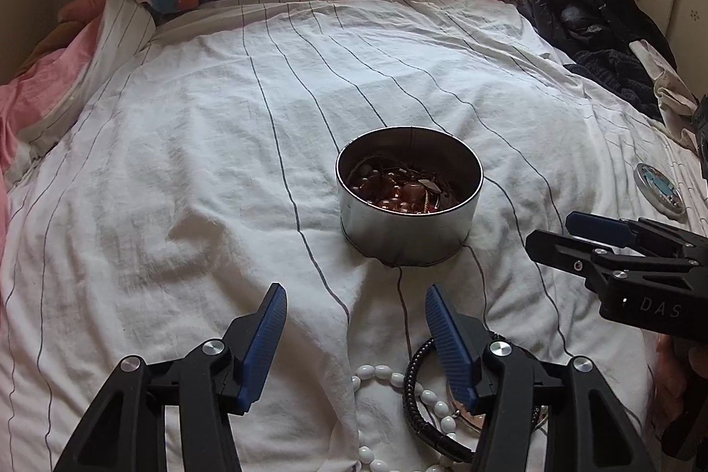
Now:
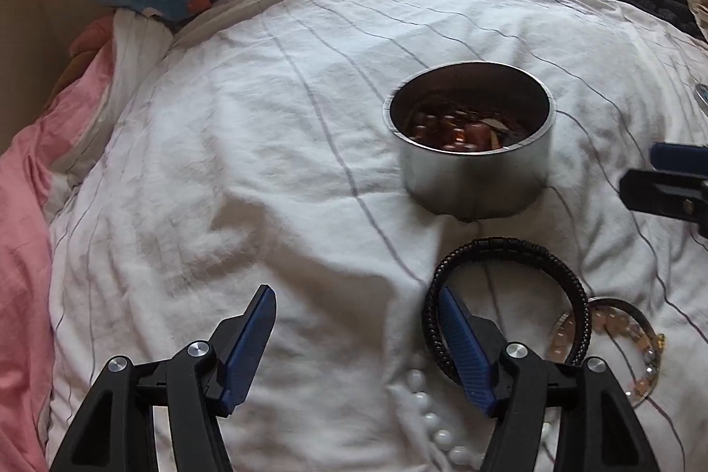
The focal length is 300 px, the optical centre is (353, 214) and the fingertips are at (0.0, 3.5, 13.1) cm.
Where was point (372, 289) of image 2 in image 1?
[307, 312]
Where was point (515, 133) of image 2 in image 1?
[446, 195]
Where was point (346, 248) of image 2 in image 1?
[286, 274]
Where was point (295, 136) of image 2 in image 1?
[254, 166]
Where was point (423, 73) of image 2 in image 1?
[375, 131]
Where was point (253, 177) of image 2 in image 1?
[213, 198]
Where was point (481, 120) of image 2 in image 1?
[418, 180]
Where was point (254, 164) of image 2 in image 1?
[215, 186]
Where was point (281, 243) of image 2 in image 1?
[231, 262]
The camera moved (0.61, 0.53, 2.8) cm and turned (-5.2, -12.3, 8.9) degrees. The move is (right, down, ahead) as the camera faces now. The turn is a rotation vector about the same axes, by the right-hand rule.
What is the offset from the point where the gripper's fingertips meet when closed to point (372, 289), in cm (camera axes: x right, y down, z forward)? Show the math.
In image 1: (307, 312)
Lens distortion: too large to triangulate
Depth ~ 12.3 cm
Right of the camera = (x - centre x) * depth / focal length = (372 - 353) * 12.3 / 300 = 0.8 cm
Down from the camera = (y - centre y) * depth / focal length = (289 - 214) * 12.3 / 300 = 3.1 cm
From the fingertips = (right, down, depth) - fingertips = (0.8, 3.1, 12.3) - (0.0, 3.5, 13.1) = (0.8, -0.4, -0.8) cm
Between the fingers? yes
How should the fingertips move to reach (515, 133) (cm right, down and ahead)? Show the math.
In image 1: (446, 195)
Lens distortion: too large to triangulate
Depth ~ 16.7 cm
Right of the camera ~ 10.4 cm
Down from the camera ~ -5.2 cm
From the fingertips = (right, down, depth) - fingertips = (10.4, -5.2, 16.7) - (0.0, 3.5, 13.1) = (10.4, -8.7, 3.6) cm
Between the fingers? no
